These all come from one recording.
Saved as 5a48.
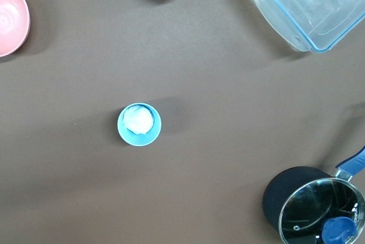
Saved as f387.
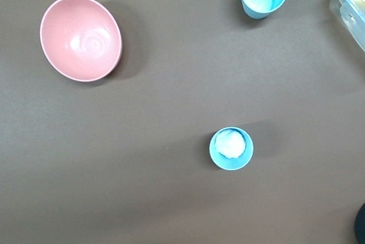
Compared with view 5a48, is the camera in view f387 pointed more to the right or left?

left

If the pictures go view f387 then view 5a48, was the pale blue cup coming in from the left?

no

